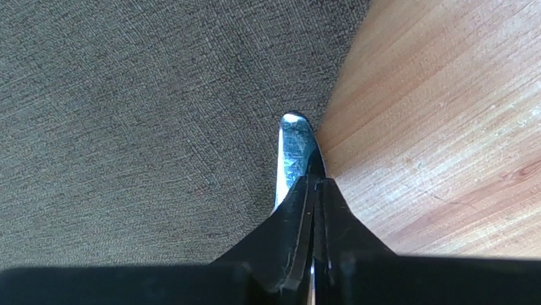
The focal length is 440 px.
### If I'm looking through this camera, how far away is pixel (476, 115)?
0.129 meters.

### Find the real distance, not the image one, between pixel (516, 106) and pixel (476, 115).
0.012 meters.

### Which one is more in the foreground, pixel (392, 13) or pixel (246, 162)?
Pixel (392, 13).

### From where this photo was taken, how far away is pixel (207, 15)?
0.132 meters.

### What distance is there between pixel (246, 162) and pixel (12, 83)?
0.090 meters.

